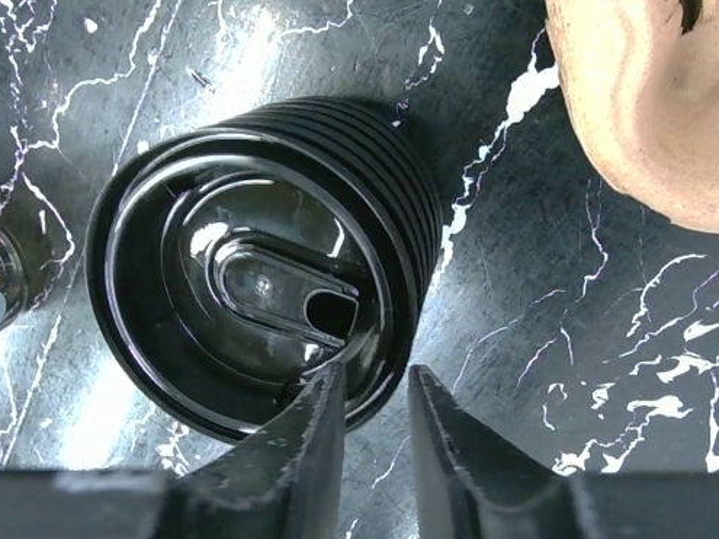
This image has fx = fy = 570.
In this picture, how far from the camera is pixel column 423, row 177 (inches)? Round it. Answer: 8
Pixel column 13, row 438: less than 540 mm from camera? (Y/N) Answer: Y.
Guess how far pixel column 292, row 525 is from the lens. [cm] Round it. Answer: 7
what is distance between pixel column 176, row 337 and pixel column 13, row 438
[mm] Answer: 210
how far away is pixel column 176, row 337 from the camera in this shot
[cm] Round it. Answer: 17
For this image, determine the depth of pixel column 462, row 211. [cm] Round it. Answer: 22
